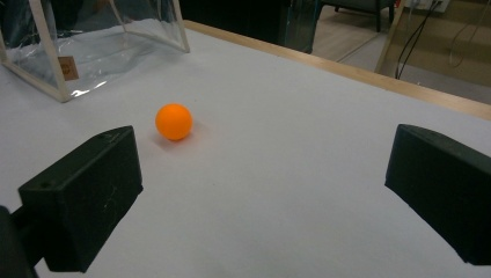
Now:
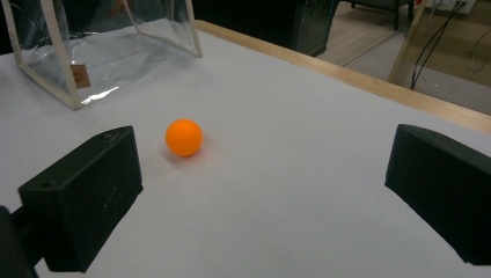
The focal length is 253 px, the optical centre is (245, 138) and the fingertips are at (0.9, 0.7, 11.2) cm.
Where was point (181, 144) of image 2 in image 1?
[171, 128]
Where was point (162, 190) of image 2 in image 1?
[154, 174]
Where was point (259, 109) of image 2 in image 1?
[248, 97]
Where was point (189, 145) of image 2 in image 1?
[179, 129]
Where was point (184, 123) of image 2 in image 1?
[174, 107]
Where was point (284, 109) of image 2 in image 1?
[272, 96]
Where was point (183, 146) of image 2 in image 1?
[173, 130]
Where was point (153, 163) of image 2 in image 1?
[144, 148]
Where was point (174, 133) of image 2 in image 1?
[164, 118]
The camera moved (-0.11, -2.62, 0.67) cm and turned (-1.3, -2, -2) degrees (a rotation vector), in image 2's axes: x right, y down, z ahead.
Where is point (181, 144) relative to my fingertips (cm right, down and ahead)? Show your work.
In image 1: (171, 128)
Lens distortion: small
With the camera's turn undone = (171, 128) rotated by (1.3, 2, 2) degrees = (181, 120)
Shift in y = 120 - 144 = -24 px
Pixels from centre = 120 - 138 = -18 px
Depth = (focal length * move down - pixels from centre * move ahead) / shift = (253 * (-2.62) - (-18) * 0.67) / (-24) = (-662.86 - (-12.06)) / (-24) = -650.8 / (-24) = 27.1 cm
Right of the camera = (x - centre x) * depth / focal length = (181 - 245) * 27.1 / 253 = -6.9 cm
Down from the camera = (y - centre y) * depth / focal length = (144 - 138) * 27.1 / 253 = 0.6 cm
Offset = (right, down, depth) - fingertips = (-6.9, 0.6, 27.1) - (0.9, 0.7, 11.2) = (-7.8, -0.1, 15.9) cm
Between the fingers? no
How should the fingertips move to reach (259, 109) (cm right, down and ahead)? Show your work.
In image 1: (248, 97)
Lens distortion: small
With the camera's turn undone = (248, 97) rotated by (1.3, 2, 2) degrees = (258, 91)
Shift in y = 91 - 109 = -18 px
Pixels from centre = 91 - 138 = -47 px
Depth = (focal length * move down - pixels from centre * move ahead) / shift = (253 * (-2.62) - (-47) * 0.67) / (-18) = (-662.86 - (-31.49)) / (-18) = -631.37 / (-18) = 35.1 cm
Right of the camera ≈ 2.1 cm
Down from the camera ≈ -4.1 cm
Offset = (right, down, depth) - fingertips = (2.1, -4.1, 35.1) - (0.9, 0.7, 11.2) = (1.2, -4.8, 23.9) cm
Between the fingers? no
